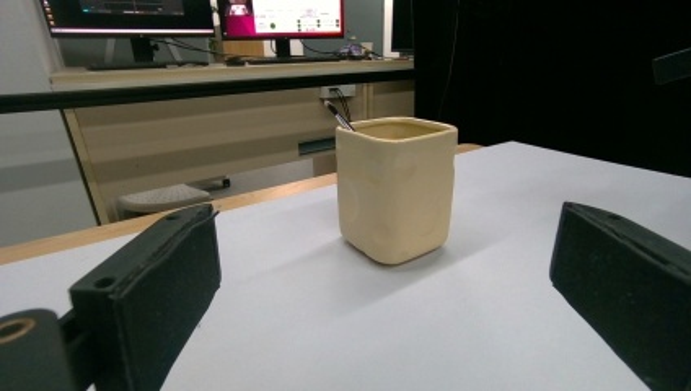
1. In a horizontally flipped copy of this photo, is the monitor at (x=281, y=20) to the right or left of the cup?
Right.
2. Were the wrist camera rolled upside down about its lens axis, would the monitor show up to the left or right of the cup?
Right.
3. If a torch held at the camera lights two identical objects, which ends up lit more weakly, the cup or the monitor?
The monitor.
